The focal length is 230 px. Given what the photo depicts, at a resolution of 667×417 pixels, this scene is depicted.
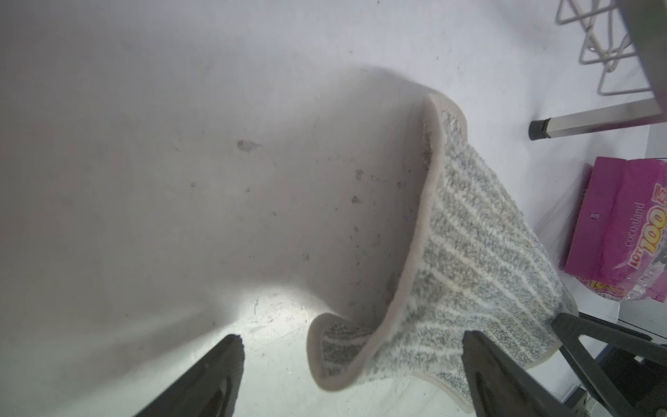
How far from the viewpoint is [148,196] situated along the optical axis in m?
0.085

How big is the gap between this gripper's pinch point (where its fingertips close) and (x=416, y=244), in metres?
0.048

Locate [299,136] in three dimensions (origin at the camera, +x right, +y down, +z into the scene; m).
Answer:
(-0.019, -0.031, 0.107)

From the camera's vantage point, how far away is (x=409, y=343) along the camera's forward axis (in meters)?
0.103

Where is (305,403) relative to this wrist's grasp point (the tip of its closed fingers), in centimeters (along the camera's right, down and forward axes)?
(-2.1, 5.4, 3.8)

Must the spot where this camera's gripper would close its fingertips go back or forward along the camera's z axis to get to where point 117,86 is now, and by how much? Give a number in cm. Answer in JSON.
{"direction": "back", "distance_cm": 1.9}

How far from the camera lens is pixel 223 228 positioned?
9.9cm

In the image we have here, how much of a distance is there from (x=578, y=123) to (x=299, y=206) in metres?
0.214

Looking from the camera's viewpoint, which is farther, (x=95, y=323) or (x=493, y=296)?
(x=493, y=296)

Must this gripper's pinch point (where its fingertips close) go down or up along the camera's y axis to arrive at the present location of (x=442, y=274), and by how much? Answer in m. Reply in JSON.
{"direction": "up", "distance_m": 0.023}

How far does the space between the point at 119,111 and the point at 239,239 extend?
5.8 centimetres

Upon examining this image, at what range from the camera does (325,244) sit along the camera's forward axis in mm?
123

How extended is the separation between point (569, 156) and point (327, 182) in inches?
11.03

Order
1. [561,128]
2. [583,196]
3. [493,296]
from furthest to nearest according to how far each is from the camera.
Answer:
[583,196] > [561,128] > [493,296]

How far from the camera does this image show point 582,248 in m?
0.257

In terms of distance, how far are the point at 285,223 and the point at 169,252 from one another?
0.152 feet

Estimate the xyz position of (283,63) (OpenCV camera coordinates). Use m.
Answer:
(-0.024, -0.057, 0.098)

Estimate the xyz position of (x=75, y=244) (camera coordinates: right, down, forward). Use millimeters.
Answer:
(-89, 11, 78)

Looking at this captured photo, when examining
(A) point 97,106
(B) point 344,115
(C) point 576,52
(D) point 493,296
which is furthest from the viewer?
(C) point 576,52

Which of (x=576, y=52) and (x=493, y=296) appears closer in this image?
(x=493, y=296)

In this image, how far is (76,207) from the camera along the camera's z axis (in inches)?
3.02

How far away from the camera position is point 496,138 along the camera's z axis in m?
0.177

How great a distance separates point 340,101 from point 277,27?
0.123 ft

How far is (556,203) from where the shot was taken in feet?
0.807

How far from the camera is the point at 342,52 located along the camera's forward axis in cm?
10.9

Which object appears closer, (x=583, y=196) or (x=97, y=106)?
(x=97, y=106)

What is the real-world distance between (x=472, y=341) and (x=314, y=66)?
123mm
